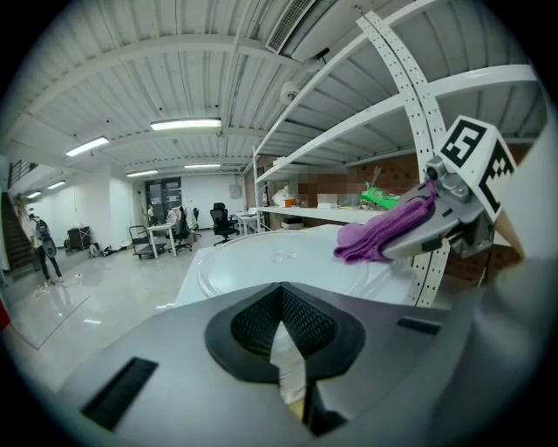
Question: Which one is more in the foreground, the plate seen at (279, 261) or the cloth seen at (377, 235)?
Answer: cloth

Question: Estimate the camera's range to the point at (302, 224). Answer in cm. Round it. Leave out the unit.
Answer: 179

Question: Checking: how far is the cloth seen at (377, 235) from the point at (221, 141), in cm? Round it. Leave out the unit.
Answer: 412

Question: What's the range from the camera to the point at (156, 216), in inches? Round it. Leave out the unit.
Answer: 101

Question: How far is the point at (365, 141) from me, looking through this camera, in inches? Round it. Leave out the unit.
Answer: 26

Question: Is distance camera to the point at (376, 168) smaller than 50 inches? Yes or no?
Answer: yes

